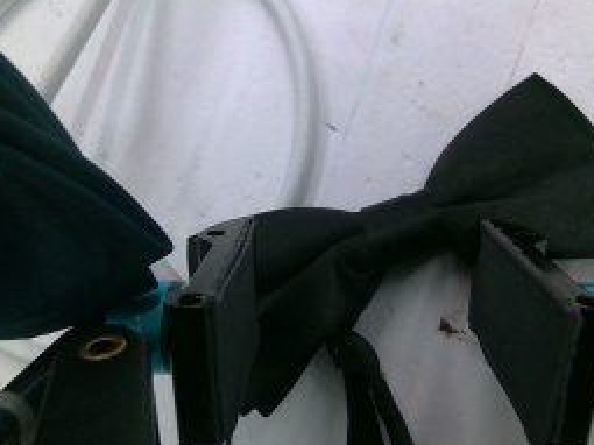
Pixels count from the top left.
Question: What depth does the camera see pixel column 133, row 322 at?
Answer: 0.076 meters

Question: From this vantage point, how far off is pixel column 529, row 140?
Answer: 0.095 meters

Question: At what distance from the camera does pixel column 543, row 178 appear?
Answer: 0.092 meters

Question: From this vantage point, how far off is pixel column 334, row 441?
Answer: 0.122 meters

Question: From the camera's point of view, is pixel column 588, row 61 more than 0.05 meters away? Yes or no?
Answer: Yes

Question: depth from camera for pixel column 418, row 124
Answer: 0.127 meters

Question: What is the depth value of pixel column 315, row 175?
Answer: 0.134 meters

